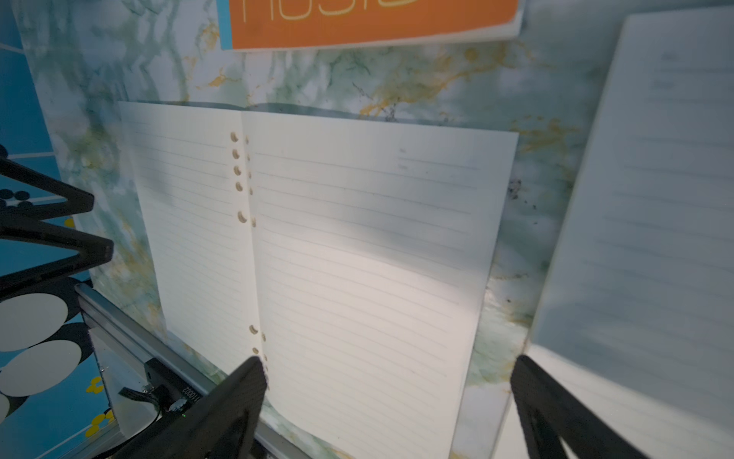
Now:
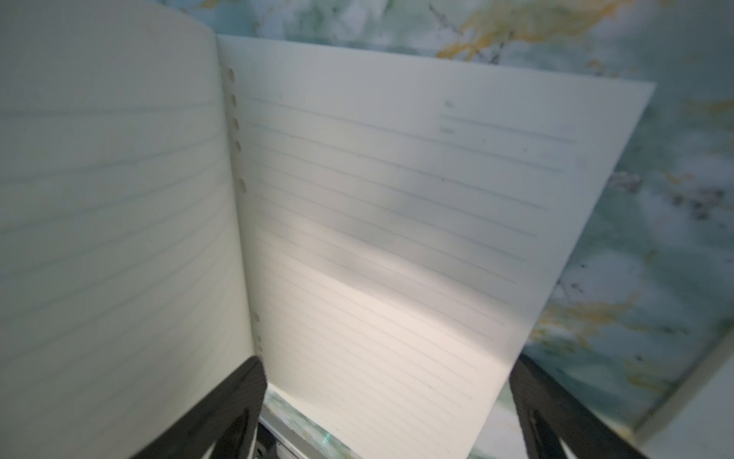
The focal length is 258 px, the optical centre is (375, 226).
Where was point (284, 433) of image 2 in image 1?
[272, 437]
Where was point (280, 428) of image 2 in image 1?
[268, 436]
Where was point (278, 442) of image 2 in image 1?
[267, 452]
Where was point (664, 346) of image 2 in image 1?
[519, 288]
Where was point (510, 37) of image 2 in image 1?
[398, 100]
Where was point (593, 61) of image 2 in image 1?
[442, 112]
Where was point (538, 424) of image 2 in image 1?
on the gripper
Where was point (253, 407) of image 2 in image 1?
on the gripper
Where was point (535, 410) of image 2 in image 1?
on the gripper
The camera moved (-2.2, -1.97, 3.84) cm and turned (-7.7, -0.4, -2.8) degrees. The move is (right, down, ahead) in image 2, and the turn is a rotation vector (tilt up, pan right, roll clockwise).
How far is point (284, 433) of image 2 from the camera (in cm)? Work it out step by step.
Match in image 1: (272, 437)
Lens distortion: small, but non-square pixels can throw off triangulation
Depth by eye ≈ 20.7 cm
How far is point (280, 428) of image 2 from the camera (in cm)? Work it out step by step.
Match in image 1: (268, 436)
Lens distortion: small, but non-square pixels can throw off triangulation
Depth by eye ≈ 20.7 cm
